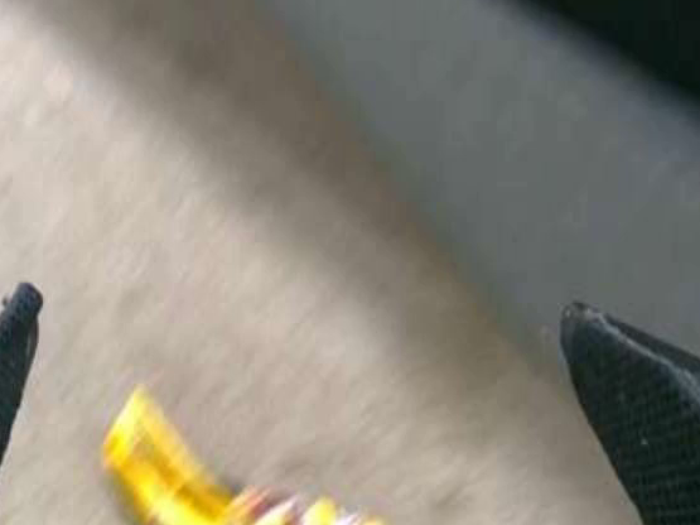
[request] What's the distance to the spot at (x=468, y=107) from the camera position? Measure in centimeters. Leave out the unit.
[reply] 50.9
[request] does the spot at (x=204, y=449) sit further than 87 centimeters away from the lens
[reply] No.
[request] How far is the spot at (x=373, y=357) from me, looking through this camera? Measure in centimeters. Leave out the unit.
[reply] 45.3
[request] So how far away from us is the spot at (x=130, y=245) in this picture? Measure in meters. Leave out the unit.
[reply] 0.474
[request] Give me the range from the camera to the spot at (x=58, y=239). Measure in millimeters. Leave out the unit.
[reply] 467
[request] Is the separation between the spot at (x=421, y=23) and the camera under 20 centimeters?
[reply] No.
